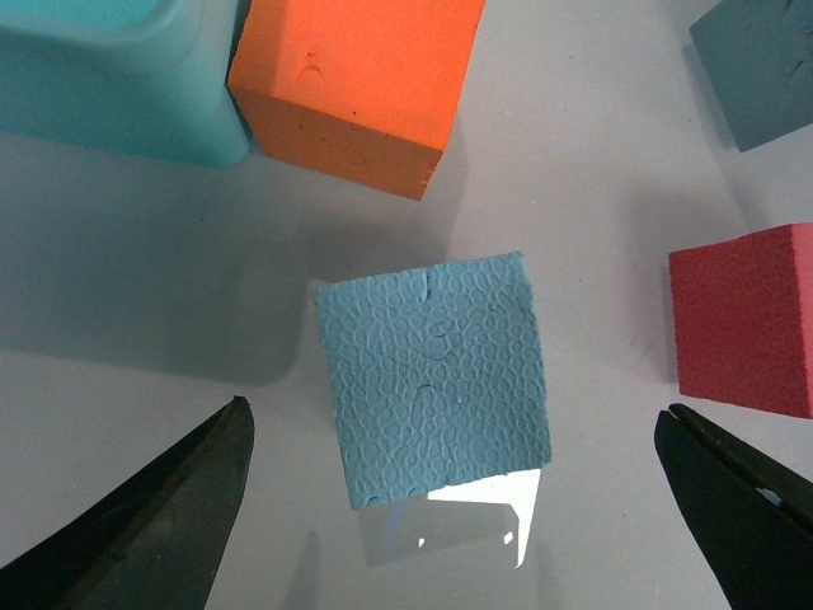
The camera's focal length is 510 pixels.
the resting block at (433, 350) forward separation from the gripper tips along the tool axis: 3 cm
